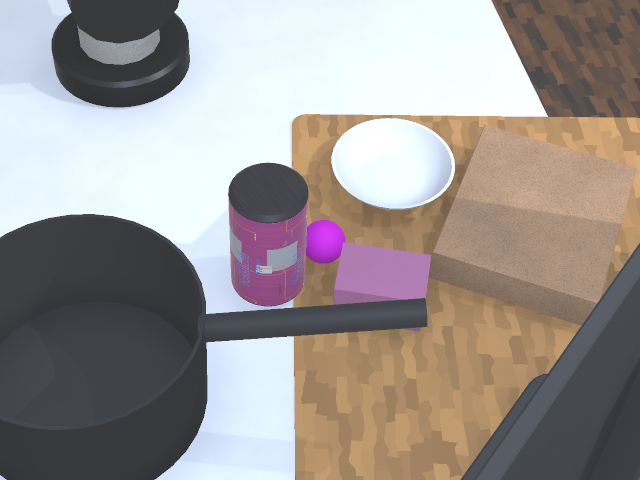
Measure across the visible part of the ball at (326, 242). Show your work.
Actual size ≈ 3.8 cm
Edges: (326, 220), (326, 263)
Size in the image = 263 − 220 = 43 px
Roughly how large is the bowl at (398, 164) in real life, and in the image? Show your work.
Actual size ≈ 11.7 cm
Edges: (332, 164), (454, 164)
Size in the image = 454 − 332 = 122 px
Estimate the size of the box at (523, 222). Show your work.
Actual size ≈ 14.9 cm
Edges: (453, 202), (614, 248)
Size in the image = √((614 − 453)² + (248 − 202)²) = 167 px
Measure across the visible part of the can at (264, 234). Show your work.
Actual size ≈ 6.3 cm
Edges: (230, 234), (306, 234)
Size in the image = 306 − 230 = 76 px
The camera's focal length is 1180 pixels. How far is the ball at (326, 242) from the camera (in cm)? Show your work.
Depth = focal length × actual size / size in the image = 1180 × 3.8 / 43 = 104.3 cm
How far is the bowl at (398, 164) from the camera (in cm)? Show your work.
Depth = focal length × actual size / size in the image = 1180 × 11.7 / 122 = 113.2 cm
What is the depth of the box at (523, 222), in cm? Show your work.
Depth = focal length × actual size / size in the image = 1180 × 14.9 / 167 = 105.3 cm
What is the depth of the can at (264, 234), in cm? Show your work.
Depth = focal length × actual size / size in the image = 1180 × 6.3 / 76 = 97.8 cm
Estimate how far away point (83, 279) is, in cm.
101.4
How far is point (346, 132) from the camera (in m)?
1.149
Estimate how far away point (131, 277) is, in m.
1.007
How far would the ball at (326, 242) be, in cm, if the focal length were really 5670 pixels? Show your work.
Depth = focal length × actual size / size in the image = 5670 × 3.8 / 43 = 501.1 cm
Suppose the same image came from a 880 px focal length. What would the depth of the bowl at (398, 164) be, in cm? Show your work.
Depth = focal length × actual size / size in the image = 880 × 11.7 / 122 = 84.4 cm
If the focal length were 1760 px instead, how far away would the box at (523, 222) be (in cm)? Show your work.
Depth = focal length × actual size / size in the image = 1760 × 14.9 / 167 = 157.0 cm
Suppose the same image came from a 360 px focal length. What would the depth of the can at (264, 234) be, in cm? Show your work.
Depth = focal length × actual size / size in the image = 360 × 6.3 / 76 = 29.8 cm
